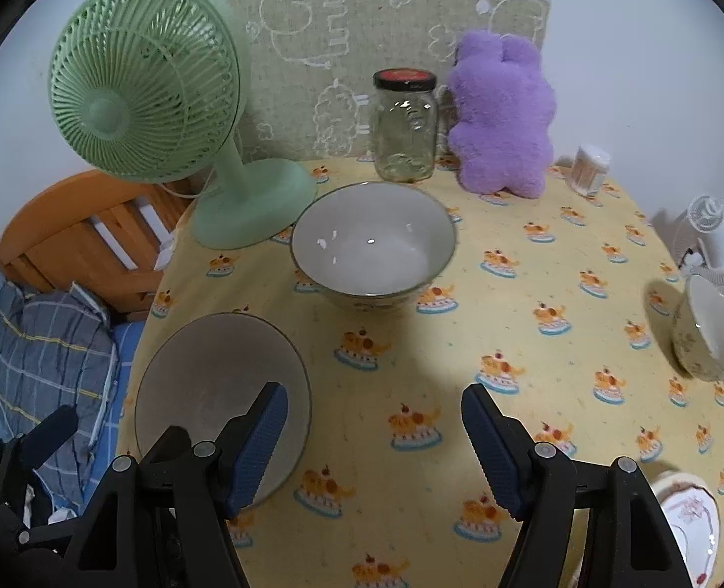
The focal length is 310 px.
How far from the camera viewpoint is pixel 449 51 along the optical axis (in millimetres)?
294

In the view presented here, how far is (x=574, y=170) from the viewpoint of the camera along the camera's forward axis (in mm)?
351

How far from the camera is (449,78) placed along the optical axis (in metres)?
0.299

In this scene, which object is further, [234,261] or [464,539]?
[234,261]

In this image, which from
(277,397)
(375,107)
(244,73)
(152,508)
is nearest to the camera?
(152,508)

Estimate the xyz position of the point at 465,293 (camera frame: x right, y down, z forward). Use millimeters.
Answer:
(95, -1, 269)

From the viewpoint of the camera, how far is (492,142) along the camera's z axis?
0.985 ft

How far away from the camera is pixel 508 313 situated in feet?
0.832

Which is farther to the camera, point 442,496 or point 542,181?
point 542,181

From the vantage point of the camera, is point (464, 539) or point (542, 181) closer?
point (464, 539)

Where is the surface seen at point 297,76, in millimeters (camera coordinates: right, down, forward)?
(-88, -291, 325)

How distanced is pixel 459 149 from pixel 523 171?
83 millimetres

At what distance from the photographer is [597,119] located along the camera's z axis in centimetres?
32.8

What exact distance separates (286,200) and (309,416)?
27.2 cm

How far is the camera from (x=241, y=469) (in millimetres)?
69

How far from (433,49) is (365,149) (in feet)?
0.606

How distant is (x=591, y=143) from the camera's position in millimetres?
366

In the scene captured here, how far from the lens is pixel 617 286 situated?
0.260 m

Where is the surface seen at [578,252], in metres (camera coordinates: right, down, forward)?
(0.251, -0.052, 0.290)

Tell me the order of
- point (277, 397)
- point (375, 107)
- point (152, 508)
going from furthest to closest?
point (375, 107) > point (277, 397) > point (152, 508)

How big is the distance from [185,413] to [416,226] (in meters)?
0.235

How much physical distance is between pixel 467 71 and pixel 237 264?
34.8cm

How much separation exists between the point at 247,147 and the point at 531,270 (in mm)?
425
